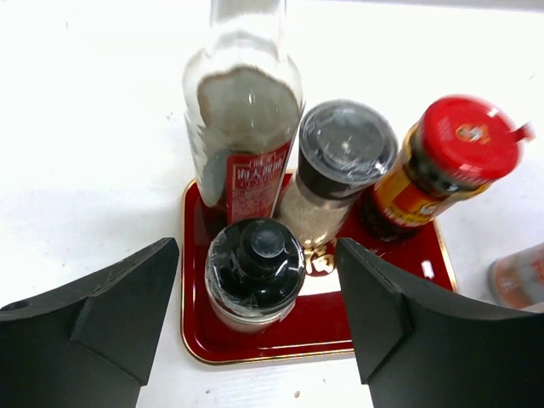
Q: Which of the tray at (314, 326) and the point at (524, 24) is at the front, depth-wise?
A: tray at (314, 326)
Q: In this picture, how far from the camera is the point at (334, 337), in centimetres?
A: 28.0
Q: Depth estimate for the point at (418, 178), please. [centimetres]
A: 23.2
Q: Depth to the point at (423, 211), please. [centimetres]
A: 25.5
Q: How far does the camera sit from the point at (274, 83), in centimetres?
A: 15.4
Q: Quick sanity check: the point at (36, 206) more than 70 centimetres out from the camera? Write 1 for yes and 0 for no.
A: 0
